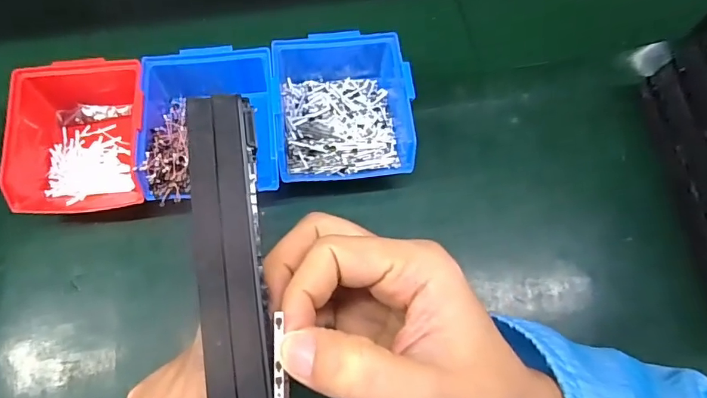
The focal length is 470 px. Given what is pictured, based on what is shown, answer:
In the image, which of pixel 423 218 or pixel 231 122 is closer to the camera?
pixel 231 122

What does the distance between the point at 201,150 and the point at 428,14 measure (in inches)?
17.31

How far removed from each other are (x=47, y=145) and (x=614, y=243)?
0.559m

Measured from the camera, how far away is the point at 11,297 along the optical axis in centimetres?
39.8

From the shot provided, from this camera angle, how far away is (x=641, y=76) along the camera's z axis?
0.511 m

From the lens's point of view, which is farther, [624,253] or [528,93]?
[528,93]

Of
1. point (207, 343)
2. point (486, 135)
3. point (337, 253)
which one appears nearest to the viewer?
point (207, 343)

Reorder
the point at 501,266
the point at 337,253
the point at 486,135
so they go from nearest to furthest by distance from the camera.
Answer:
the point at 337,253 → the point at 501,266 → the point at 486,135

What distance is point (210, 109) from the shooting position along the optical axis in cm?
19.3

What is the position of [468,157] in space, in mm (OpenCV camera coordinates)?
(112, -40, 474)

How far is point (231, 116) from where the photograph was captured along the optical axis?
0.638 ft

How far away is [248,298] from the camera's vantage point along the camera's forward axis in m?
0.179

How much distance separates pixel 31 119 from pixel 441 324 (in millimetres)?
454

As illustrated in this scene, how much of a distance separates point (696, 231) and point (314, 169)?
34.6cm

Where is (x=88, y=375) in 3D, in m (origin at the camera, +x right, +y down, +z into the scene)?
(-0.230, 0.152, 0.380)

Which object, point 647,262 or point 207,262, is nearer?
point 207,262

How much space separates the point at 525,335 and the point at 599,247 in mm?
242

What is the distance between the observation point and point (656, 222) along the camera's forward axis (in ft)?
1.493

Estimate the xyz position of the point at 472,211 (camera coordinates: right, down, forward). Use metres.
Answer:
(0.112, 0.012, 0.455)

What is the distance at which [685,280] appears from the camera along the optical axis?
0.443 metres

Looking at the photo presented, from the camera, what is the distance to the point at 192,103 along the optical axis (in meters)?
0.192

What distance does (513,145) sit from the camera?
48.5cm

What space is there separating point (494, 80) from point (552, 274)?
0.213 metres
